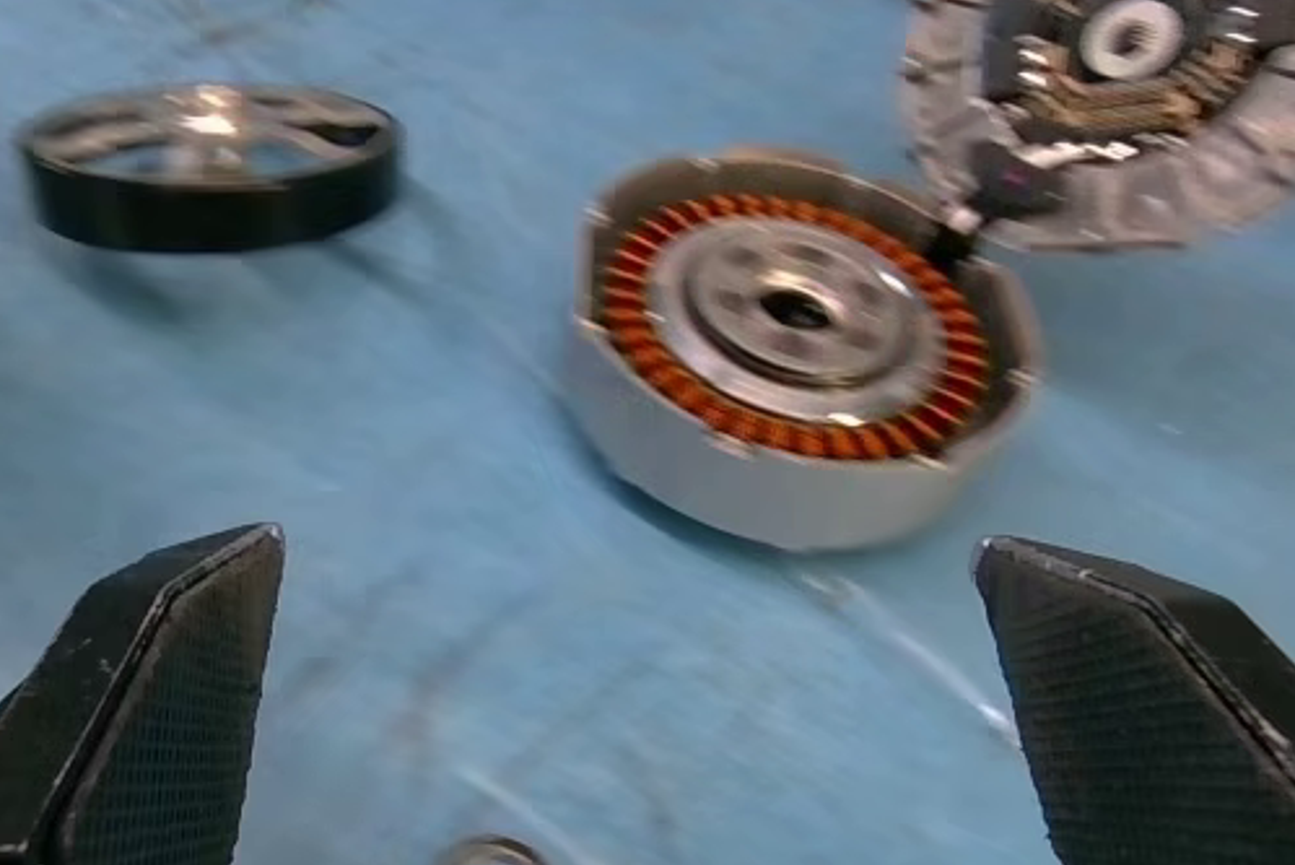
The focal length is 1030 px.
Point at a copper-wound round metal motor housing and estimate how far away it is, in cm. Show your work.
Location: (782, 372)
Edge pixels: (579, 279), (1012, 424)
Size in pixels = sqrt((1012 - 579)^2 + (424 - 279)^2) = 457 px
Actual size: about 8.5 cm
Depth = focal length * actual size / size in pixels = 1030 * 8.5 / 457 = 19.2 cm
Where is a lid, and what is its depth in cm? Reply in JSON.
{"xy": [1140, 9], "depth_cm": 19.9}
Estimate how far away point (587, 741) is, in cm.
16.7
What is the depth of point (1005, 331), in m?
0.20
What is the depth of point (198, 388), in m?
0.21
